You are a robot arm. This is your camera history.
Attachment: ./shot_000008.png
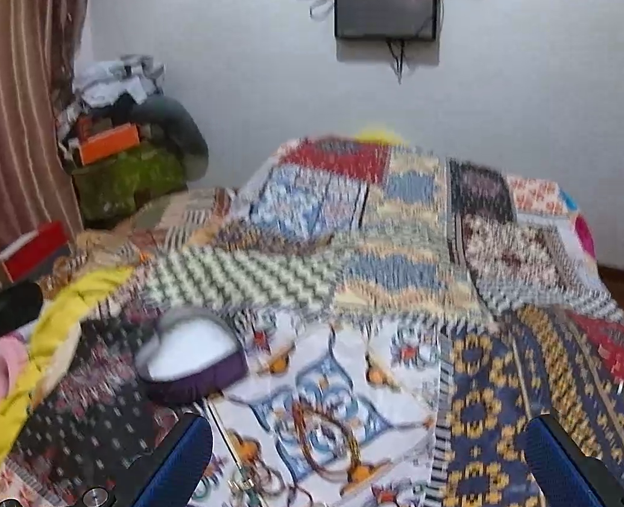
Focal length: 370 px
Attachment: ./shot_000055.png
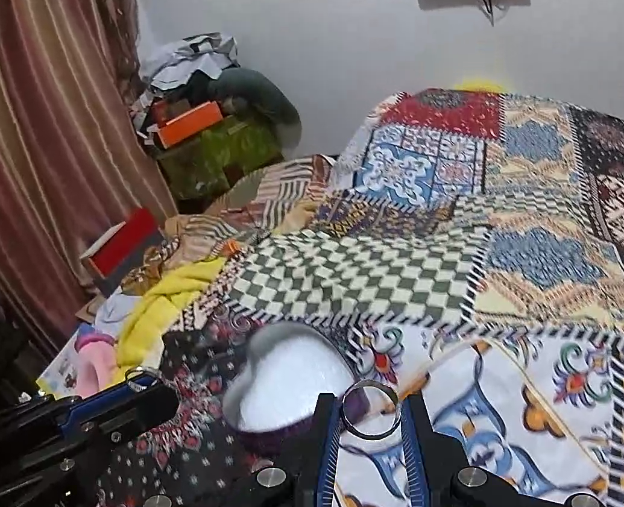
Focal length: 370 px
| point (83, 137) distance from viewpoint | 1.52 m. |
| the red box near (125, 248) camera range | 1.15 m. |
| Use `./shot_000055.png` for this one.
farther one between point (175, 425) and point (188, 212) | Point (188, 212). |
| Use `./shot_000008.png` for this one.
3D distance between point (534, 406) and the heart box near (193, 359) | 0.28 m. |
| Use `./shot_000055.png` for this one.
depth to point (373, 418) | 0.23 m. |
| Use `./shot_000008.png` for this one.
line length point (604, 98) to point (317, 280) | 1.50 m. |
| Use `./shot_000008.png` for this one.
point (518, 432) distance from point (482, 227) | 0.54 m. |
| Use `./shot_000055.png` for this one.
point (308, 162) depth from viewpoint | 1.12 m. |
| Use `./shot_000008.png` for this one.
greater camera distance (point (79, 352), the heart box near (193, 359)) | Point (79, 352). |
